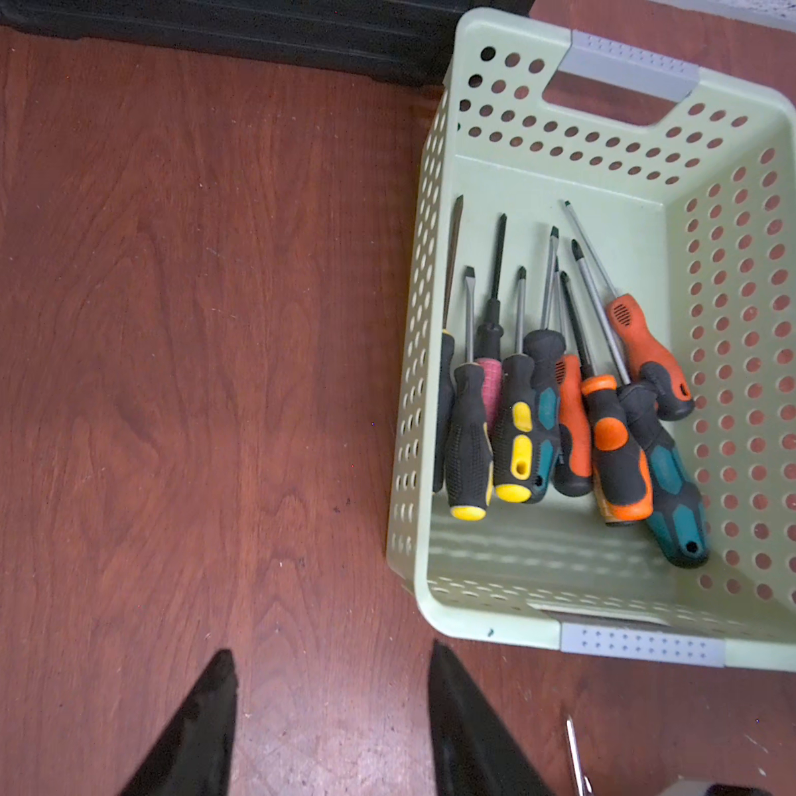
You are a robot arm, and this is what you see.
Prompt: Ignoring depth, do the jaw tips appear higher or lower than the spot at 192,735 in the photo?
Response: The jaw tips are higher in the photo.

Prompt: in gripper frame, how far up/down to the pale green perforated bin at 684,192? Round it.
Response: You'd move 7 cm up.

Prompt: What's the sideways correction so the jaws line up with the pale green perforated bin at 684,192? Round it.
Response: Maybe 25 cm right.

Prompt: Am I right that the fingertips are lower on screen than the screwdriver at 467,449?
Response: Yes.

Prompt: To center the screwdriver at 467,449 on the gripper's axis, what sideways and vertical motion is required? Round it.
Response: Shift 7 cm right and 4 cm down.

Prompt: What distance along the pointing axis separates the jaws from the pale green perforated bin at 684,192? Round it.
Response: I'd say 29 cm.

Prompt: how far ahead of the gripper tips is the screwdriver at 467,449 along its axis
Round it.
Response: Roughly 14 cm ahead of the tips.

